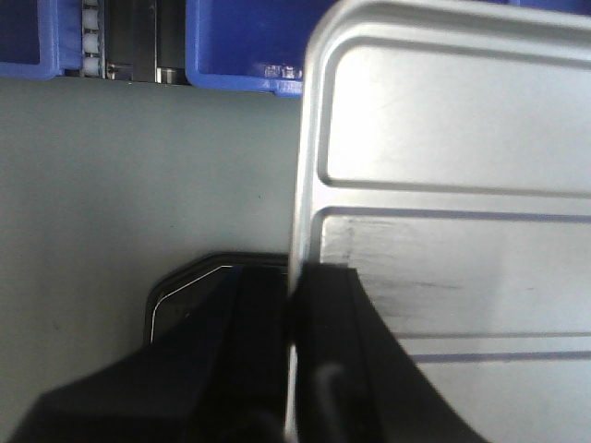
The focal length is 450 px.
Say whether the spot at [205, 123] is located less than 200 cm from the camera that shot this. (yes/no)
Yes
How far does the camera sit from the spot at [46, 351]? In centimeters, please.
Estimated at 112.2 cm.
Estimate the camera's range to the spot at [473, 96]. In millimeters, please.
128 mm, roughly.
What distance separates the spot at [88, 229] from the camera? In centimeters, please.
I'd estimate 89.7 cm.
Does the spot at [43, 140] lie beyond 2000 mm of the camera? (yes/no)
No
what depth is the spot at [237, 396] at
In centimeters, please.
Close to 7.4 cm.
